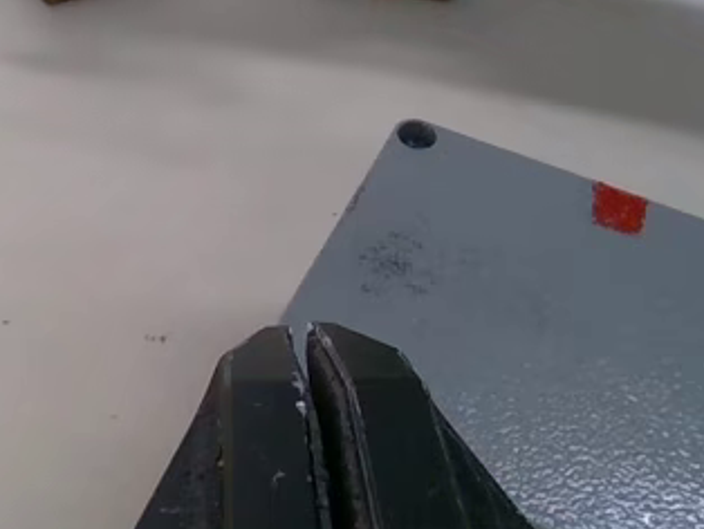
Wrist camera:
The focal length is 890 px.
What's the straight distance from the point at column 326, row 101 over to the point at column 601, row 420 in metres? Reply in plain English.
Between the point at column 326, row 101 and the point at column 601, row 420, the distance is 0.142m.
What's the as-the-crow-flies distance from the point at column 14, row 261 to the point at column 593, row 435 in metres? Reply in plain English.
Between the point at column 14, row 261 and the point at column 593, row 435, the distance is 0.138m.
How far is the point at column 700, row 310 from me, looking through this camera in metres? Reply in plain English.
The point at column 700, row 310 appears at a camera distance of 0.156m.
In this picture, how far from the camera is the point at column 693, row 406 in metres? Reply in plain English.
Measured from the camera, the point at column 693, row 406 is 0.144m away.
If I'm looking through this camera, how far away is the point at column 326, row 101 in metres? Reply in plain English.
From the viewpoint of this photo, the point at column 326, row 101 is 0.255m away.
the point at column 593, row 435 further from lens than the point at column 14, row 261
no
